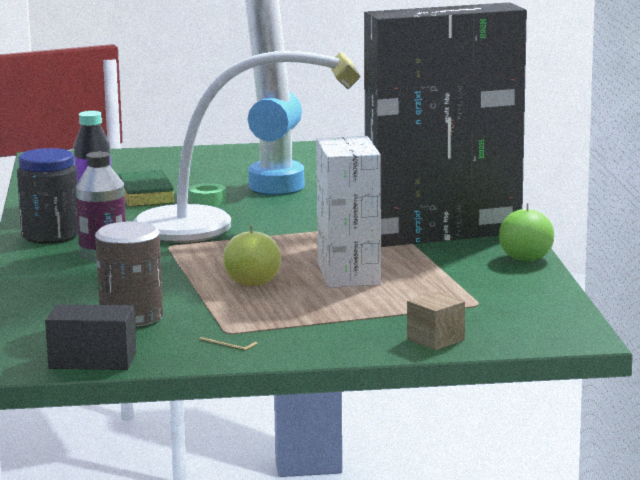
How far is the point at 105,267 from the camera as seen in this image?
2.019 meters

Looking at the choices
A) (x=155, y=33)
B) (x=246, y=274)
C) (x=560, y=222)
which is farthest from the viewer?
(x=155, y=33)

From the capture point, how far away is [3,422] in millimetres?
3950

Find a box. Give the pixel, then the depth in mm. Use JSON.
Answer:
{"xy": [91, 337], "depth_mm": 1905}

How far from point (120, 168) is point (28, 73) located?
1.011 meters

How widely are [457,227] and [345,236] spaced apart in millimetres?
245

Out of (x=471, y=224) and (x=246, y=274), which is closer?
(x=246, y=274)

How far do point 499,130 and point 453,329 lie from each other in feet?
1.401

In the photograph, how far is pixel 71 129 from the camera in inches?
146.65

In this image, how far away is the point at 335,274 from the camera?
2.156m

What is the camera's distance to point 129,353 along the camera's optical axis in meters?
1.921

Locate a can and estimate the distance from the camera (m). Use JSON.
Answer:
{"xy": [130, 269], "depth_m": 2.011}

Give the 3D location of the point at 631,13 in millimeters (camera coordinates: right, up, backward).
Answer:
(469, 341, -2647)

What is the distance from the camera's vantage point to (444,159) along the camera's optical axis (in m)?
2.302

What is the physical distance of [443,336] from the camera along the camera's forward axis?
1963 mm

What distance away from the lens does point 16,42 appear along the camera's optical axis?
494.8 centimetres

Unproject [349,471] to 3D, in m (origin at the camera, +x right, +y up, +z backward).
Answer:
(0.062, -0.484, -3.678)

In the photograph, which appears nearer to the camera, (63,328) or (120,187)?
(63,328)

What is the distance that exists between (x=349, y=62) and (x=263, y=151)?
0.266 metres
